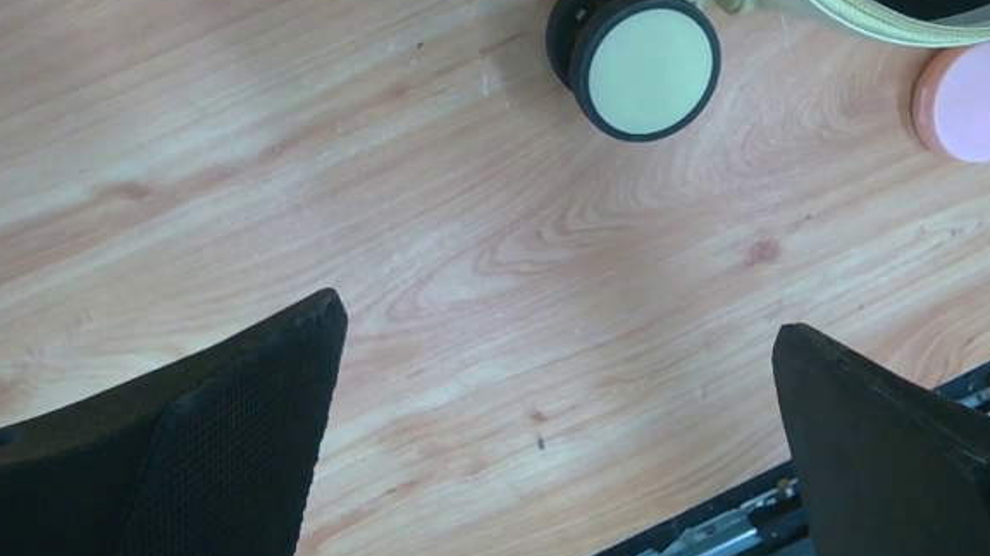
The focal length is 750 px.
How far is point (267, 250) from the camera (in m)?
0.306
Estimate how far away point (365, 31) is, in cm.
29.0
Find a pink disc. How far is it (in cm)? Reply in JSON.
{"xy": [975, 97], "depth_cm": 32.9}
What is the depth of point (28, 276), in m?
0.291
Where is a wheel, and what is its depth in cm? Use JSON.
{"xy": [631, 40], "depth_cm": 25.5}
